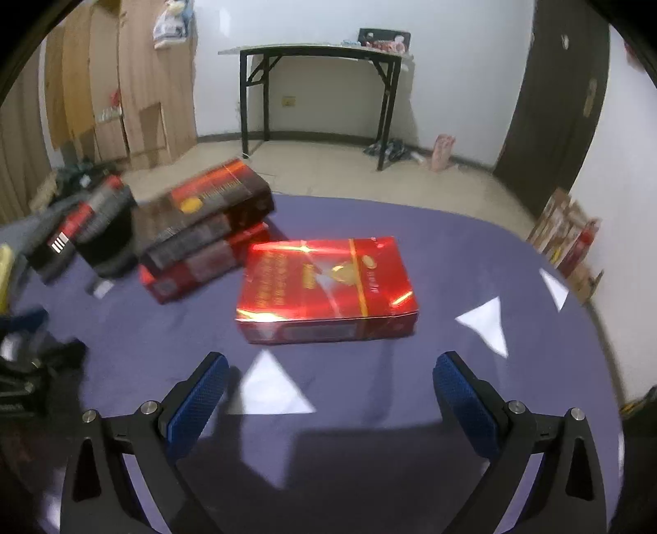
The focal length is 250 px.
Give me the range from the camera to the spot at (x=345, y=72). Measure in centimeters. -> Approximately 130.7 cm
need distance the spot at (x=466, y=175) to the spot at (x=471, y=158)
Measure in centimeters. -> Approximately 24.1 cm
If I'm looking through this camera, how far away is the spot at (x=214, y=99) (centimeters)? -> Approximately 143.7 cm
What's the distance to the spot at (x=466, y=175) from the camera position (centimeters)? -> Approximately 160.8 cm
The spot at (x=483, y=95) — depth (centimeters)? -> Approximately 125.6 cm
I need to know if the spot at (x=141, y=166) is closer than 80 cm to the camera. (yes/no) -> No
